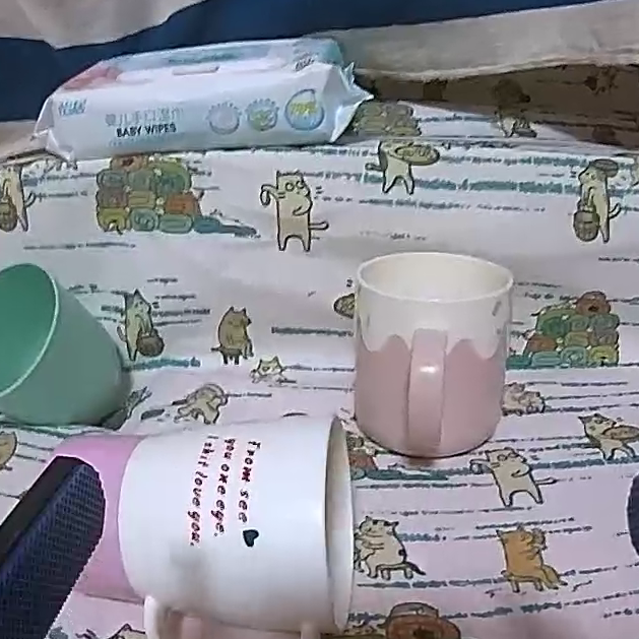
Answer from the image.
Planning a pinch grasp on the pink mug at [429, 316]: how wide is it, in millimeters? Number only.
77

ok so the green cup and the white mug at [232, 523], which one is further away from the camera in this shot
green cup

